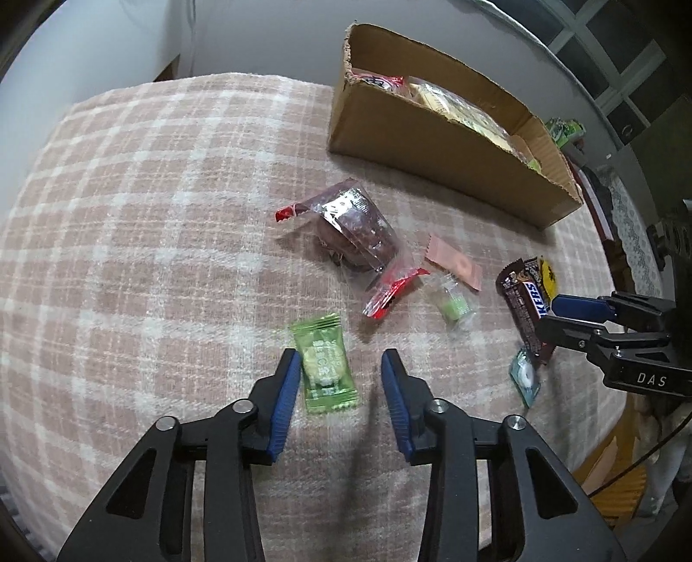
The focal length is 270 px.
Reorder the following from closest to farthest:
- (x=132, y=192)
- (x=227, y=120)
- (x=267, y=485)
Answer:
(x=267, y=485) → (x=132, y=192) → (x=227, y=120)

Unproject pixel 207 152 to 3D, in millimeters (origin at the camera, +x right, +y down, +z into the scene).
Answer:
(-90, -91, 148)

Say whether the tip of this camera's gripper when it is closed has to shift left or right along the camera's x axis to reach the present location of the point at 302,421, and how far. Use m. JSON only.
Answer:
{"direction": "left", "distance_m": 0.018}

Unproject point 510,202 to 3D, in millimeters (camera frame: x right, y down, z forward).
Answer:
(155, -78, 199)

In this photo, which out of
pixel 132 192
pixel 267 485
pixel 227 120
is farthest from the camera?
pixel 227 120

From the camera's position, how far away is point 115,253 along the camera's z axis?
4.43 inches

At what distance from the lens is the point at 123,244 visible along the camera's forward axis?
11.5 centimetres

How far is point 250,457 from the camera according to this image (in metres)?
0.065

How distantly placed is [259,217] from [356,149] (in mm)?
84

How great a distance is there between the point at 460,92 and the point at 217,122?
0.274m

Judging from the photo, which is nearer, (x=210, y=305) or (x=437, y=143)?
(x=210, y=305)

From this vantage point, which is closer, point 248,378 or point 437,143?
point 248,378

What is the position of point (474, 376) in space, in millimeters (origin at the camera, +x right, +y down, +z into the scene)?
(86, 57, 150)

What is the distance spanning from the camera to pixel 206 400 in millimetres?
106

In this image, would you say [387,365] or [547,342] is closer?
[387,365]

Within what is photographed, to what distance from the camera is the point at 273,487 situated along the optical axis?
0.328 feet

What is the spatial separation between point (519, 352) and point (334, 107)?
0.229 meters

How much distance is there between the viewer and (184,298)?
0.119 meters

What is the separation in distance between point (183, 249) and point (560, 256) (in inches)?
14.19

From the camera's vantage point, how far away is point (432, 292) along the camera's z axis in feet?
0.527

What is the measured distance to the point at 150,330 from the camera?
0.356 feet

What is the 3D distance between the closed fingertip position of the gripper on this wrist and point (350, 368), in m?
0.008

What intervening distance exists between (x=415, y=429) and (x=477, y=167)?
0.594 ft

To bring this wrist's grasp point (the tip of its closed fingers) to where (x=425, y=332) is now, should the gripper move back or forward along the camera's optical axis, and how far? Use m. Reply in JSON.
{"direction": "forward", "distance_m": 0.020}

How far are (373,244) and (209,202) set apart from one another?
0.323 ft

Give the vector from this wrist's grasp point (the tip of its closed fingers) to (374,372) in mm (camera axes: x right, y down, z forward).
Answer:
(18, 10, 3)

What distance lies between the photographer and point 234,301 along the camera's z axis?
12.6 centimetres
